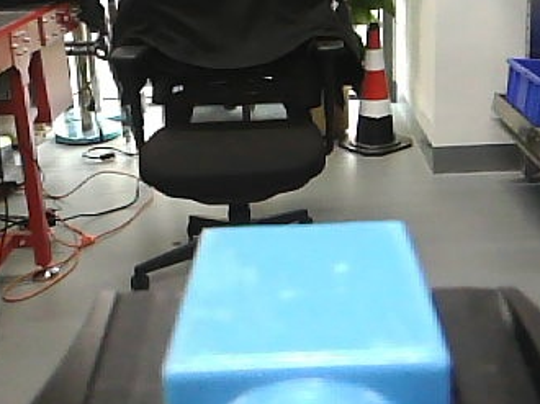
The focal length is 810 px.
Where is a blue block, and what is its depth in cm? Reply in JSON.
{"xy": [306, 372], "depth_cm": 7.7}
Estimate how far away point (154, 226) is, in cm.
260.9
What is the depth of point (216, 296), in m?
0.09
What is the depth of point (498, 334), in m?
0.09
